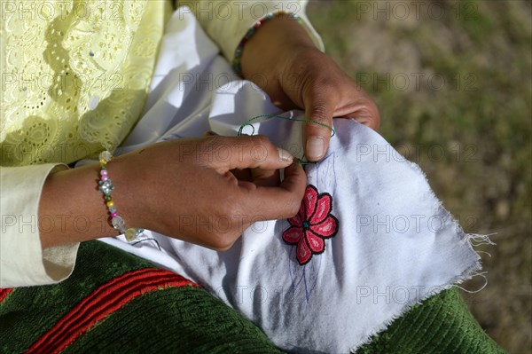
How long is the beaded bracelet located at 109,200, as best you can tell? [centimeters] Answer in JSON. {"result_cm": 6.0}
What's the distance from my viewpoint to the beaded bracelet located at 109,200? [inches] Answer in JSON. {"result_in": 20.9}
